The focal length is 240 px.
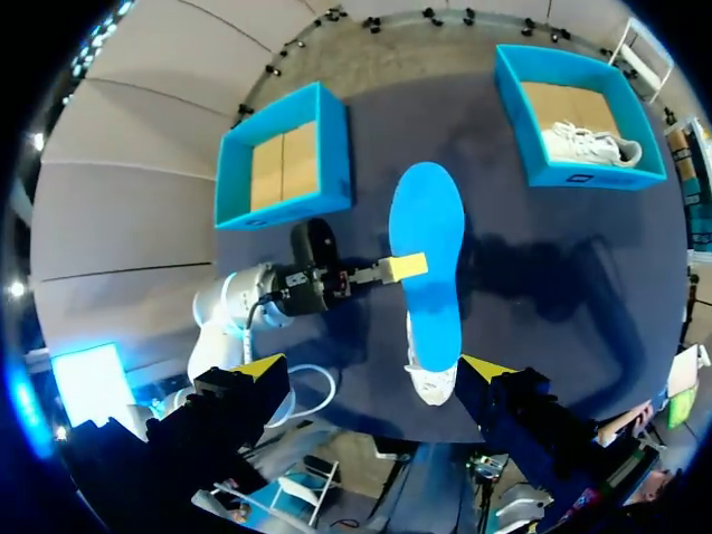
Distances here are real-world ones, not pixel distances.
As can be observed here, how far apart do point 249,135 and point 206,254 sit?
1430mm

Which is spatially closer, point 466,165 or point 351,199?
point 466,165

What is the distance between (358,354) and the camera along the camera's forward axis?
0.57 metres

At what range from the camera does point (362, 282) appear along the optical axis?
25.6 cm

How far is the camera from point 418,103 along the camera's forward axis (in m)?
0.46

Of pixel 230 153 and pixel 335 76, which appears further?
pixel 335 76

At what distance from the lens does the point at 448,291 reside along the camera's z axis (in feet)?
0.81

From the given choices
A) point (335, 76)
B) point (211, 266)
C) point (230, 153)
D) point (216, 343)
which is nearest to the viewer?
point (216, 343)

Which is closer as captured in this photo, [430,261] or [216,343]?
[430,261]

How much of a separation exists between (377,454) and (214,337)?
1.26 metres

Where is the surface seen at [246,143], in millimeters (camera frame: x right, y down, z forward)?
(-368, -408, 643)

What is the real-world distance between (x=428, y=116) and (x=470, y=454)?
1.39 m

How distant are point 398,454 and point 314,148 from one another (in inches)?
56.94

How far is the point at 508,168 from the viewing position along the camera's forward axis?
39.6 centimetres

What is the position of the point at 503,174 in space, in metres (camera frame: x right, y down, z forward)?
(0.310, -0.201, 0.402)

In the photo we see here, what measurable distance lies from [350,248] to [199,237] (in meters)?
1.61

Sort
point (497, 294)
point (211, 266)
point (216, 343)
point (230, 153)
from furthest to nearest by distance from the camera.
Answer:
1. point (211, 266)
2. point (230, 153)
3. point (497, 294)
4. point (216, 343)

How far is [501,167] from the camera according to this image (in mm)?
402

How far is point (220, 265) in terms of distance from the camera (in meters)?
0.79

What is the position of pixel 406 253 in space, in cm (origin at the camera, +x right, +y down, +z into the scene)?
(5.6, -1.6, 25.9)

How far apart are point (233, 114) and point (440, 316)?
8.126ft

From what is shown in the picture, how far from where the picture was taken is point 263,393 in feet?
0.28

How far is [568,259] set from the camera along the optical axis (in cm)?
35.0
